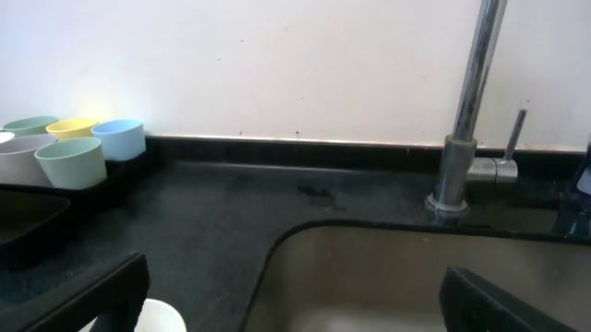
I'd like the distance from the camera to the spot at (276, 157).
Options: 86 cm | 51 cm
51 cm
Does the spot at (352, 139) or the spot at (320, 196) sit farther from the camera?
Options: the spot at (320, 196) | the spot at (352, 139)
the spot at (352, 139)
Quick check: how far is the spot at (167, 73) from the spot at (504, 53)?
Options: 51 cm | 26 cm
51 cm
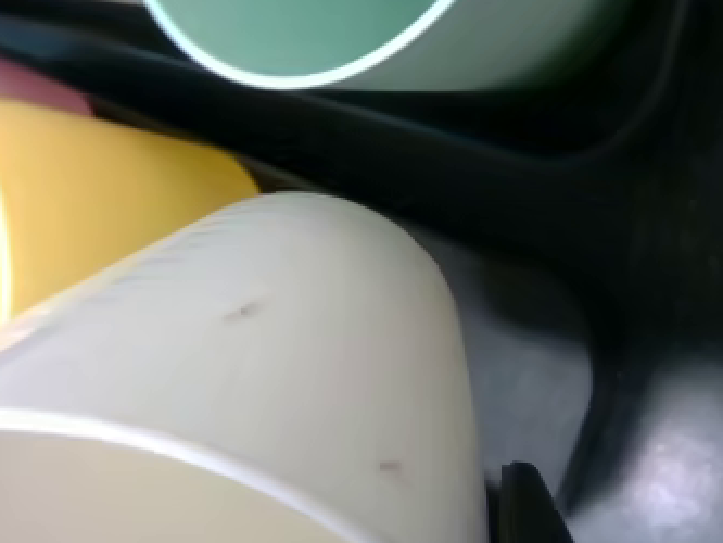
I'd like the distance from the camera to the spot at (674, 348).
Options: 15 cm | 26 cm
15 cm
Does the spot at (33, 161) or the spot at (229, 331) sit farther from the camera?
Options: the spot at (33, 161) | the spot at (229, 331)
the spot at (33, 161)
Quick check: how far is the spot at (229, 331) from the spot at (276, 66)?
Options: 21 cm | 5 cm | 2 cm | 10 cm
5 cm
